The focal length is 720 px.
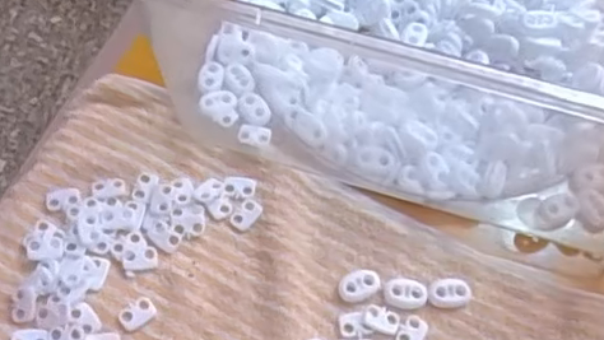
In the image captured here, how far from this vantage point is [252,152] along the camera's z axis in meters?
0.41

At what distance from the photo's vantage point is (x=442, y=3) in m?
0.47

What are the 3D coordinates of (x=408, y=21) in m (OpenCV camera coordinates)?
(0.066, -0.093, 0.461)

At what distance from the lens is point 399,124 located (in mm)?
415

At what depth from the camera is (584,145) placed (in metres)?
0.41

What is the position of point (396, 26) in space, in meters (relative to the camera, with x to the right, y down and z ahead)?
(0.059, -0.090, 0.460)

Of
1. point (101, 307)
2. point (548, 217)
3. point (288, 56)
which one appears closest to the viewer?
point (101, 307)

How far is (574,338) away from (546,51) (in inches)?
6.47

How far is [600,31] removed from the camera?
44.3 cm

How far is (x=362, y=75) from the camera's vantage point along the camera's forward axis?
0.44 meters

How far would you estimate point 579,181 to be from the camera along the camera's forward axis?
0.41m

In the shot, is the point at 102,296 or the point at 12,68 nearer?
the point at 102,296

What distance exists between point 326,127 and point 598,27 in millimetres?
176

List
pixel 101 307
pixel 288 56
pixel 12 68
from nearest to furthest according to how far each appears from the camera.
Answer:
pixel 101 307 → pixel 288 56 → pixel 12 68

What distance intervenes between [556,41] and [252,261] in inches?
8.60

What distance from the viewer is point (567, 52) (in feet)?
1.41

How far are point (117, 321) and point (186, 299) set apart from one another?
36mm

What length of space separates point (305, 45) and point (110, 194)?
0.494 ft

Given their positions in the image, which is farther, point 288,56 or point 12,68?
point 12,68

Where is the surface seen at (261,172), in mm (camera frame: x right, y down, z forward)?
(-23, 1, 405)

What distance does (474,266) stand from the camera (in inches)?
15.35

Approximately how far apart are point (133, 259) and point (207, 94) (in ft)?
0.34
